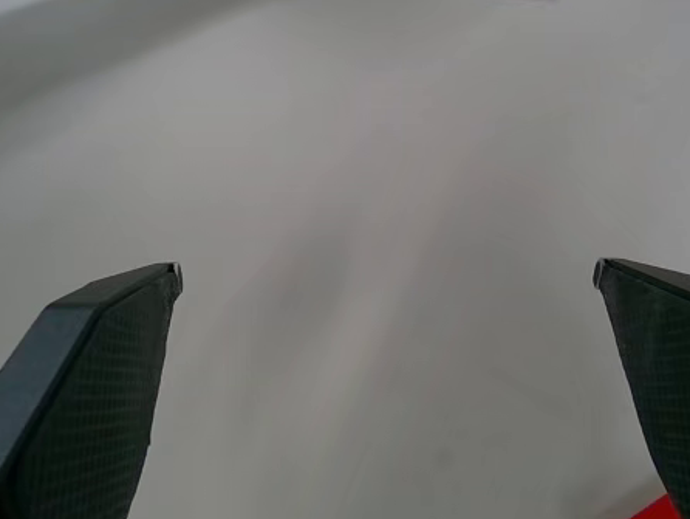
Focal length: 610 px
lens-to-spot at (157,380) distance	3.7 inches
depth of the spot at (308,369)	6.9 inches
3D distance between the spot at (399,344) and the spot at (330,371)	0.9 inches
